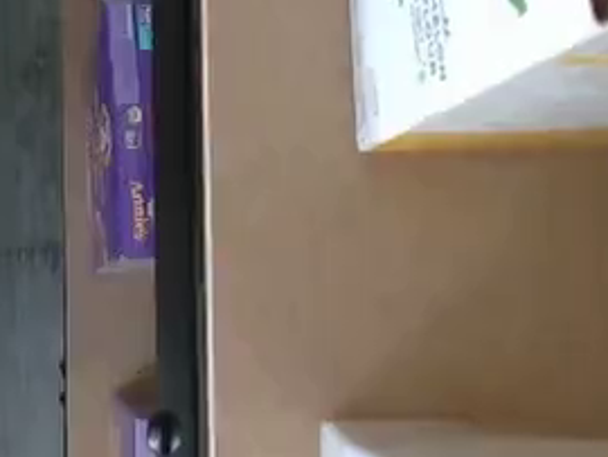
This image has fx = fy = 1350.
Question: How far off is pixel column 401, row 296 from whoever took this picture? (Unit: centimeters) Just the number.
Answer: 26.6

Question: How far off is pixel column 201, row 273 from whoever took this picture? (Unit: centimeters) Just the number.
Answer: 26.9

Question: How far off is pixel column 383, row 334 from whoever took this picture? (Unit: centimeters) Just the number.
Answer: 26.5

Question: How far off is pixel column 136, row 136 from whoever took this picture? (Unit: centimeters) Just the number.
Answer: 71.7

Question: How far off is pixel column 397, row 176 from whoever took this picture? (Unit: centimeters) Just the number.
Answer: 26.8

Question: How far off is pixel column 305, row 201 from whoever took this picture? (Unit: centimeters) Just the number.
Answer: 26.4

